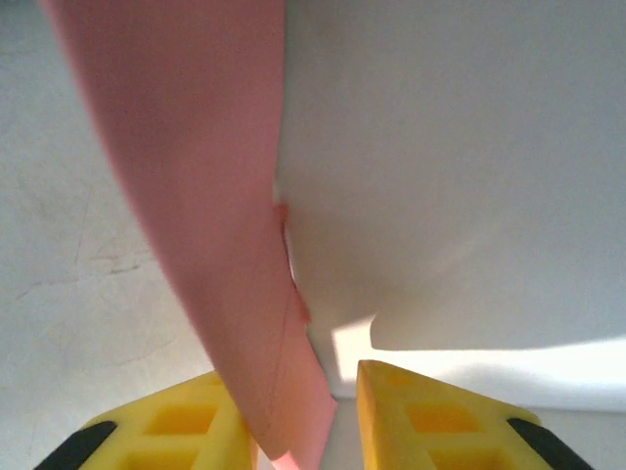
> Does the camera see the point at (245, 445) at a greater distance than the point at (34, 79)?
No
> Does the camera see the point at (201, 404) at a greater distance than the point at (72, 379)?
No
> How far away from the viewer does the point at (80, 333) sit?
11.0 cm
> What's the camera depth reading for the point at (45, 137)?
10.7 cm
